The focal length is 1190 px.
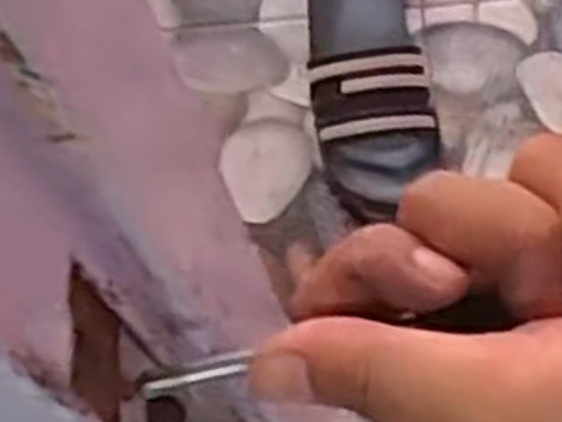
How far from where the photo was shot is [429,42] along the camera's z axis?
104.0cm

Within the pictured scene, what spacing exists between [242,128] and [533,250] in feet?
2.618

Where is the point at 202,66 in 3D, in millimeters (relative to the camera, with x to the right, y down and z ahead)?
(-67, -126, 1063)

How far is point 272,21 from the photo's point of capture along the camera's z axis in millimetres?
1074

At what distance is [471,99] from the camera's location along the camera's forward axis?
1.014m

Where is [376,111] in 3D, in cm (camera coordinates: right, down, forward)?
(7.8, -8.1, 97.3)

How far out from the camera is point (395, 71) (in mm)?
974

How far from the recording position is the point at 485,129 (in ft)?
3.299

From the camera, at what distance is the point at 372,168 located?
98.2 centimetres

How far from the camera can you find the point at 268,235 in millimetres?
1000

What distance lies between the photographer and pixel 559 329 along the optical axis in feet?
0.773

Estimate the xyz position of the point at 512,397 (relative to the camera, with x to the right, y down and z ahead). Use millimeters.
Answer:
(45, 36, 226)

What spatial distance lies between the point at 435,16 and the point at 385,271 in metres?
0.826

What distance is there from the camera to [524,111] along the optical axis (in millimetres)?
1012

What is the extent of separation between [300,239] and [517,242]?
0.754 m
